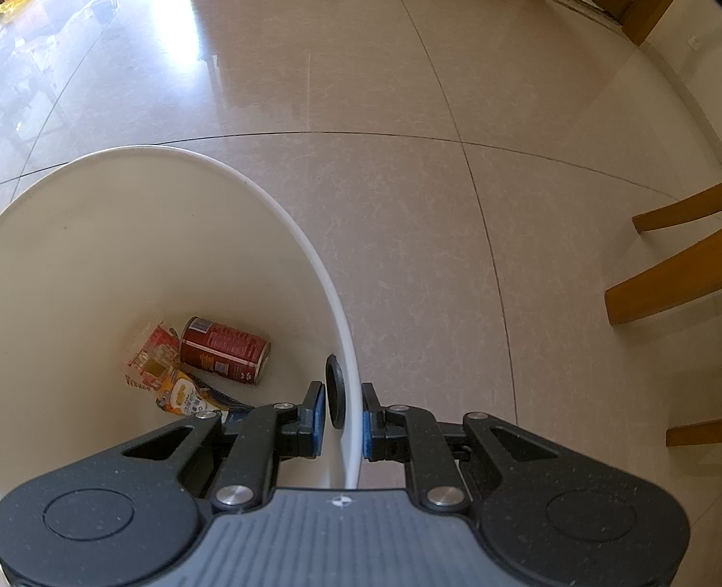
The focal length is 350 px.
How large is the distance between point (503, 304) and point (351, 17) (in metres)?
0.697

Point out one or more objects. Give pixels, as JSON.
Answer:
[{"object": "smooth white plastic bin", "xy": [242, 244]}]

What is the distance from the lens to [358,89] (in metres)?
0.560

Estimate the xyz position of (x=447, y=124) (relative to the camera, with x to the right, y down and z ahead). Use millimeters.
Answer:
(154, -296, 569)

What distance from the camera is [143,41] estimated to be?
0.532 metres

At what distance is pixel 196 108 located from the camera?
0.495 meters

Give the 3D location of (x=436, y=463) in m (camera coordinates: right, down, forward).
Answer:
(0.016, 0.035, 0.067)

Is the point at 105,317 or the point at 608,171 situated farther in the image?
the point at 608,171

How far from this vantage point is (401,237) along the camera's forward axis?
48.8 centimetres

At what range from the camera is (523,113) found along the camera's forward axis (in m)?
0.627

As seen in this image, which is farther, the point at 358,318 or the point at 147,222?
the point at 358,318

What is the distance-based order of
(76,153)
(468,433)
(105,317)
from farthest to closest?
(76,153)
(105,317)
(468,433)

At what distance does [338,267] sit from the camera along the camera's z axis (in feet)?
1.512

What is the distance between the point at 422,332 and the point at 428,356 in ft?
0.104

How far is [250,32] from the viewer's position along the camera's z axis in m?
0.574

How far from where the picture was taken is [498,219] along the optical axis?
528 mm

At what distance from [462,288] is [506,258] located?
96 mm

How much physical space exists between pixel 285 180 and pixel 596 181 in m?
0.623
